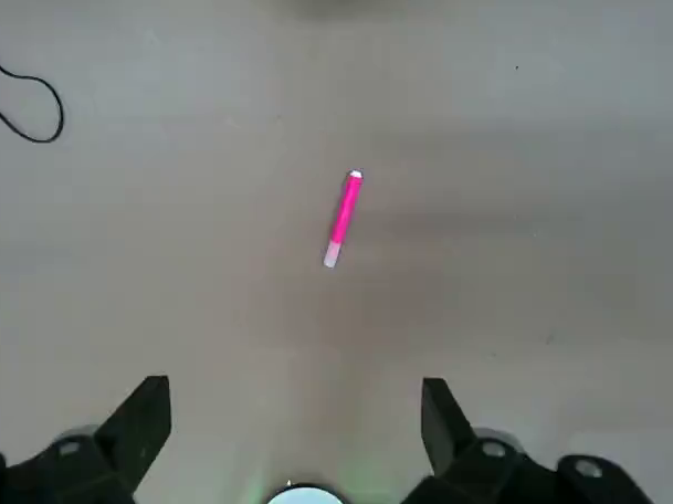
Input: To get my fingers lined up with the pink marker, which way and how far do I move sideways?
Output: 3.1 cm to the right
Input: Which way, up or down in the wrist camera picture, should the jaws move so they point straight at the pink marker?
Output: up
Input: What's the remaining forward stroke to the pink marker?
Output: roughly 41.5 cm
